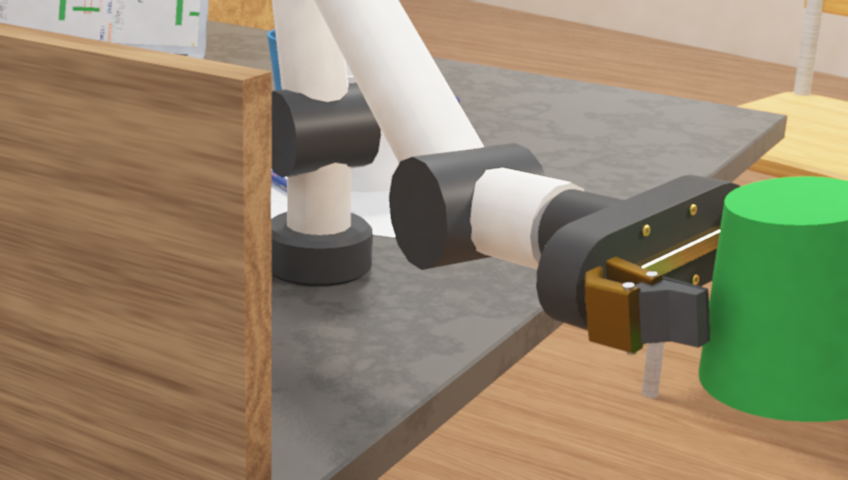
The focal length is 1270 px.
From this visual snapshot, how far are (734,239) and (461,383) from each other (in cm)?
30.9

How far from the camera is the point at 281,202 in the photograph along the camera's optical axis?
1084 millimetres

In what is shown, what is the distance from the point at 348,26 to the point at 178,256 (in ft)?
0.84

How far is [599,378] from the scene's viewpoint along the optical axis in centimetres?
218.5

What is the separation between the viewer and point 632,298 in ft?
1.72

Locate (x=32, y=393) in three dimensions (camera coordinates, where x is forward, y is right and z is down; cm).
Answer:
(64.1, -19.7, 7.7)

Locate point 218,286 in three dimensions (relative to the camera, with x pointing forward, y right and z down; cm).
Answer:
(55.7, -9.0, 2.0)

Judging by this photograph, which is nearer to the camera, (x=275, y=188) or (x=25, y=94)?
(x=25, y=94)

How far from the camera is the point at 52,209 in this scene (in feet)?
1.95

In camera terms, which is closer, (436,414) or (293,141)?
(436,414)

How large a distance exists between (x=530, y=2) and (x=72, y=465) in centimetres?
495.5

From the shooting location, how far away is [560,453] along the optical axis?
6.361 ft

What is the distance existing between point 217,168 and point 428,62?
0.778 ft

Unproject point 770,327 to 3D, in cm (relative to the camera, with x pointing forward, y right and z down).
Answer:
(51.4, 14.0, 3.5)

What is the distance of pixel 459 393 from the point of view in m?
0.80

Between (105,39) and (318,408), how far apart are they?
939mm

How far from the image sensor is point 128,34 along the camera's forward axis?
1.55 meters

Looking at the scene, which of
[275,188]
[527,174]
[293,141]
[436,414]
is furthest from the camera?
[275,188]

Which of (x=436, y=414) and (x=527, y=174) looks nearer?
(x=527, y=174)

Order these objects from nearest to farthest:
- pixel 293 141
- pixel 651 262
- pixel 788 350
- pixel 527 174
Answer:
pixel 788 350 → pixel 651 262 → pixel 527 174 → pixel 293 141

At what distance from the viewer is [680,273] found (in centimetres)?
60.3

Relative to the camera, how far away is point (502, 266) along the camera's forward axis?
967 millimetres

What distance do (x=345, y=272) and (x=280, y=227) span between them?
0.06 metres
